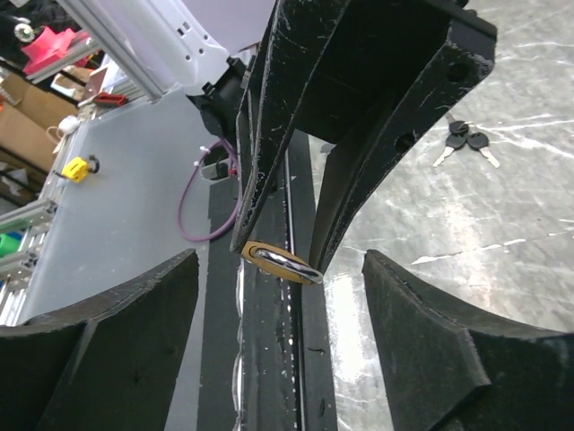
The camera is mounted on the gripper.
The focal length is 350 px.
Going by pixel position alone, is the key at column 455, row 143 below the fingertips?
No.
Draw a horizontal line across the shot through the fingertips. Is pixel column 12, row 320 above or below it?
In the shot, pixel column 12, row 320 is below the fingertips.
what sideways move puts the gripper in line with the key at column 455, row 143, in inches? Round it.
Roughly 8 inches right for the key at column 455, row 143.
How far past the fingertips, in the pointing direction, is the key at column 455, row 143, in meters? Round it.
About 0.26 meters.
